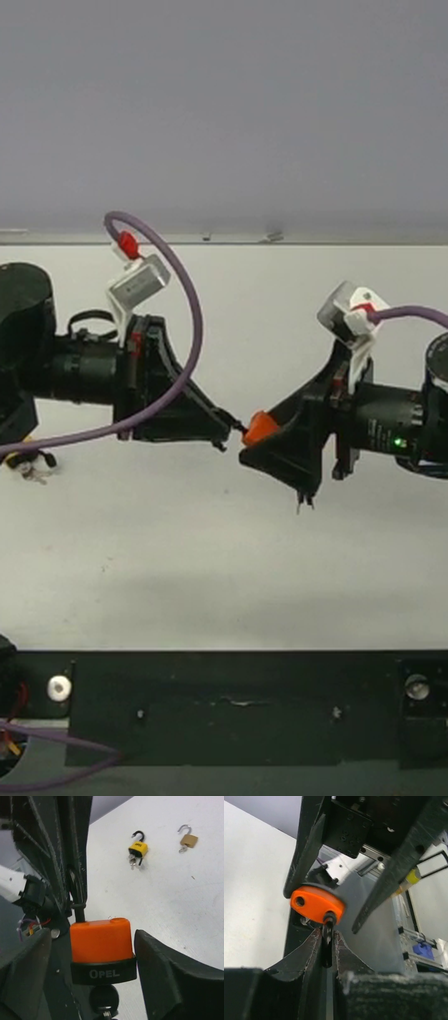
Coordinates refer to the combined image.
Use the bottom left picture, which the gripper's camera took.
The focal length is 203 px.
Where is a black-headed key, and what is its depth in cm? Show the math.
Location: (103, 997)
Edges: (89, 1002), (118, 1002)
Span in pixels = 118 − 89 = 29 px
Physical span ≈ 2.0 cm
Depth = focal length × physical span / span in pixels = 203 × 2.0 / 29 = 14.0 cm
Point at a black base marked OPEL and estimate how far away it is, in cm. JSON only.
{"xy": [104, 973], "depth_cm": 13.1}
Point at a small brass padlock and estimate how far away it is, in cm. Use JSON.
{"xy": [189, 840], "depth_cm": 55.5}
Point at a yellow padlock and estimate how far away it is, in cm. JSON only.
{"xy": [138, 847], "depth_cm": 58.1}
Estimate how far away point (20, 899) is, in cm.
50.3
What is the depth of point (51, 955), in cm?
12.4
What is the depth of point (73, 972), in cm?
13.2
